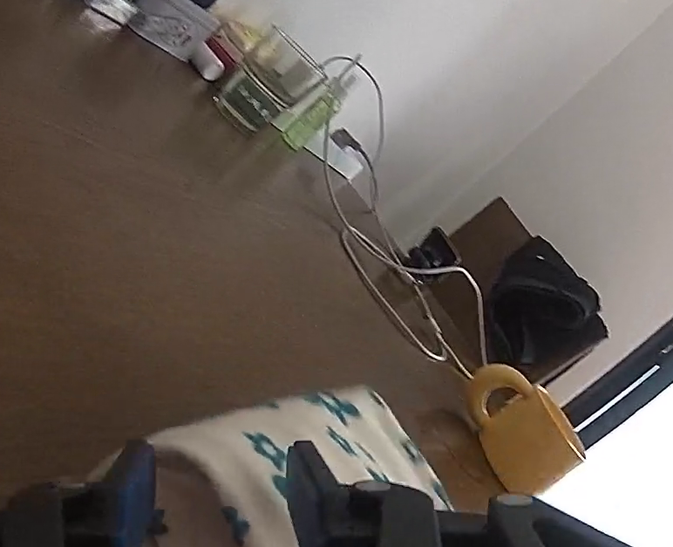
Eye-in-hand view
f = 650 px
Query: Of the spot at pixel (x=556, y=245) and the spot at pixel (x=97, y=456), which has the smaller depth?
Options: the spot at pixel (x=97, y=456) | the spot at pixel (x=556, y=245)
Result: the spot at pixel (x=97, y=456)
Query: Based on this photo, what's the distance between the spot at pixel (x=669, y=54) and the spot at pixel (x=97, y=456)?
Options: 279.1 centimeters | 175.1 centimeters
Result: 175.1 centimeters
Query: What's the camera depth reading for the spot at pixel (x=669, y=54)?
Options: 272.1 centimeters | 493.6 centimeters | 895.3 centimeters | 150.0 centimeters
Result: 150.0 centimeters
Query: What distance separates the spot at pixel (x=288, y=367) from the spot at pixel (x=15, y=331)?
Options: 8.8 centimeters | 19.3 centimeters | 28.5 centimeters | 13.1 centimeters
Result: 19.3 centimeters
Query: Could you tell me how far apart the spot at pixel (x=556, y=245) and the spot at pixel (x=451, y=59) really are?
Options: 63.0 centimeters | 88.2 centimeters | 45.0 centimeters | 32.1 centimeters
Result: 63.0 centimeters
Query: For the spot at pixel (x=451, y=59) and the spot at pixel (x=288, y=367), which is farther from the camera?
Options: the spot at pixel (x=288, y=367) | the spot at pixel (x=451, y=59)
Result: the spot at pixel (x=451, y=59)
Query: Can you tell me which is farther away, the spot at pixel (x=15, y=331) or the spot at pixel (x=585, y=51)?
Options: the spot at pixel (x=585, y=51) | the spot at pixel (x=15, y=331)
Result: the spot at pixel (x=585, y=51)
